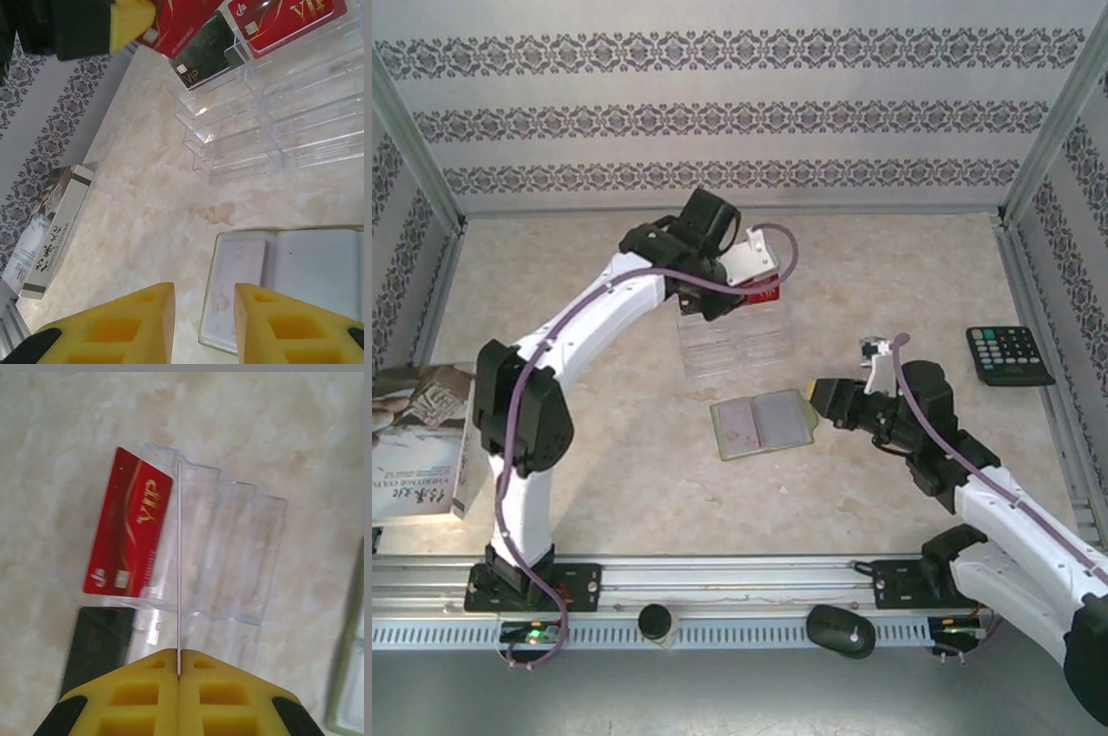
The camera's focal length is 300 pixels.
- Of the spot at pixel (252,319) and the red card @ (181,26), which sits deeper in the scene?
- The red card @ (181,26), it's more distant.
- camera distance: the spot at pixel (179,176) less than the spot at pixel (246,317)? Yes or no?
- no
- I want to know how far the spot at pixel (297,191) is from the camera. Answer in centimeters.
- About 26.5 centimeters.
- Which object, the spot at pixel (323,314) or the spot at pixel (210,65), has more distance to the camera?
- The spot at pixel (210,65) is the farther one.
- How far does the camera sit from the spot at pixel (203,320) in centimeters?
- Close to 28.0 centimeters.
